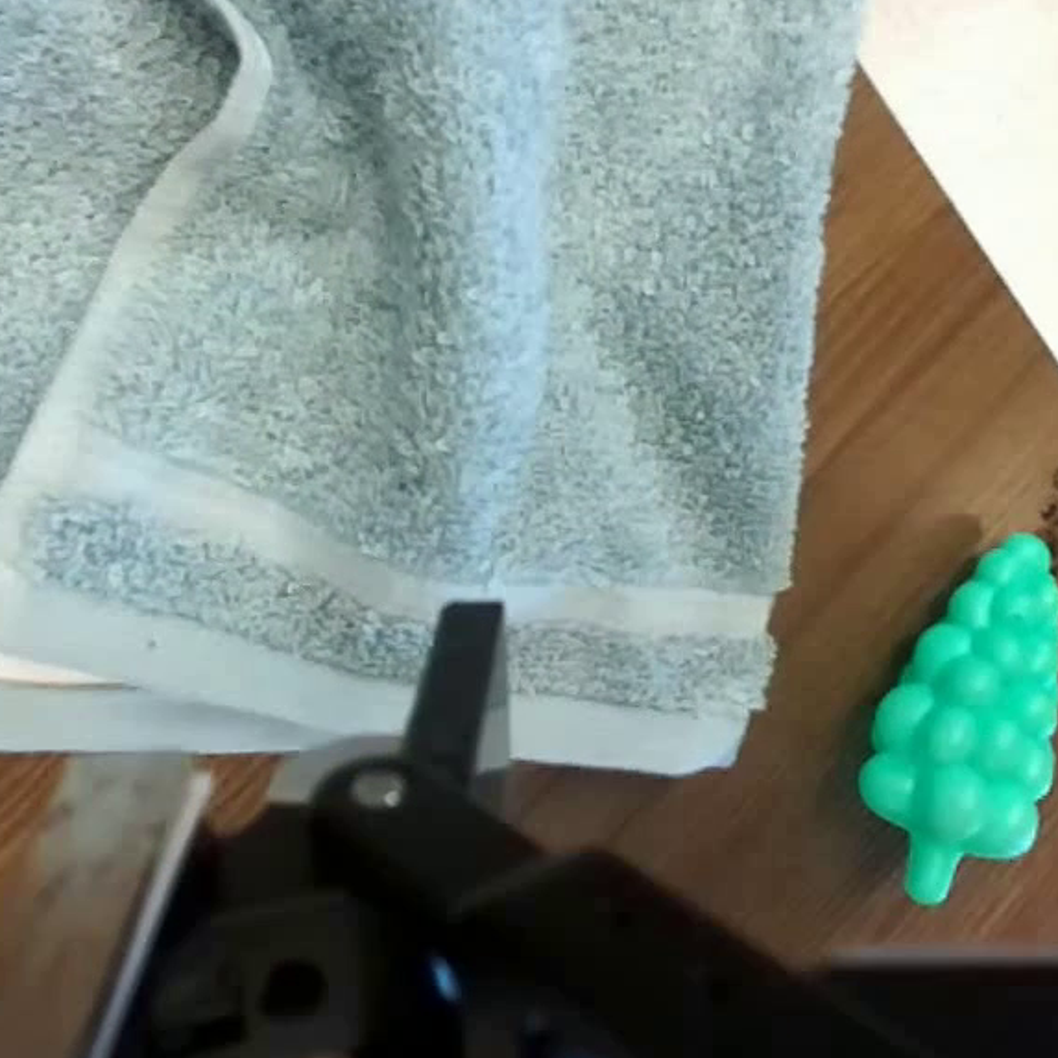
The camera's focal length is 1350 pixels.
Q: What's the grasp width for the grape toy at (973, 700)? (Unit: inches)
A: 1.5 inches
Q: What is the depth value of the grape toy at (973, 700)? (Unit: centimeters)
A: 28.3 centimeters
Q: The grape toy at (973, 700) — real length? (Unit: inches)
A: 3.3 inches
